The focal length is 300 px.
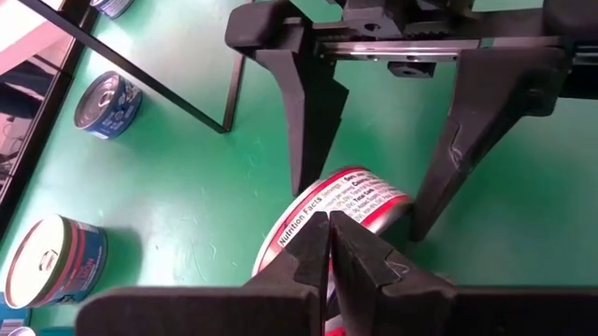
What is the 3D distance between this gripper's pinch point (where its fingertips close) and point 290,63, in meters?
0.083

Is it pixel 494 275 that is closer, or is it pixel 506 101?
pixel 506 101

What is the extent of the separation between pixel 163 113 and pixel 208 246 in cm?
18.9

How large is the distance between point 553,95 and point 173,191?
0.946 ft

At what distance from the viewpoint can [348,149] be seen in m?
0.219

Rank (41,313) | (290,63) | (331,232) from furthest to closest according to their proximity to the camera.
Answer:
1. (41,313)
2. (290,63)
3. (331,232)

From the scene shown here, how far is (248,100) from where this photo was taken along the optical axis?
29.2 centimetres

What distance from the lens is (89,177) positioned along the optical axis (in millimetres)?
380

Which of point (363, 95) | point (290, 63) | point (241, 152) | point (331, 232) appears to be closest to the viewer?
point (331, 232)

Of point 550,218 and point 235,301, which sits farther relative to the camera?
point 550,218

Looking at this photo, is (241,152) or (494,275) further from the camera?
(241,152)

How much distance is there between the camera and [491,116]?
0.105 metres

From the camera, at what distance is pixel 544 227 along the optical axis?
150 millimetres

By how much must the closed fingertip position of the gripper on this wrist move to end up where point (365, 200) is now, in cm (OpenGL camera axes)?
(1.6, 0.7, -1.3)

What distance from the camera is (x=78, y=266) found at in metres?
0.278

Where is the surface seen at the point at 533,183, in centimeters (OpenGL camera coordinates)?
(12.3, -0.7, -15.9)

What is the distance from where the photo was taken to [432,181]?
12.0 cm

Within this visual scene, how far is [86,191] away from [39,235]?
0.082m

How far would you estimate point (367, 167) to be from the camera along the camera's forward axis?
20.7cm

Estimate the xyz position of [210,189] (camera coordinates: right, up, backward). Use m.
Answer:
(-0.081, -0.017, -0.270)

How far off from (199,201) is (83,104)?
0.838 ft

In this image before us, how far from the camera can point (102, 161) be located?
0.381m

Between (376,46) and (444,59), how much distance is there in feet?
0.105

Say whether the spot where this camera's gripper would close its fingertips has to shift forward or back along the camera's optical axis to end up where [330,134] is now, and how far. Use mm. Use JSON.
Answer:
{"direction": "forward", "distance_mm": 64}

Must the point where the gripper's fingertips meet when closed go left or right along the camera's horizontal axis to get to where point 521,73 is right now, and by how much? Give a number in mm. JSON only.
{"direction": "right", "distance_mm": 61}

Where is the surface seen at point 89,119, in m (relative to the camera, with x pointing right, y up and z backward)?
(-0.259, 0.062, -0.366)

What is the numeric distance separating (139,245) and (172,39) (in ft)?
0.926
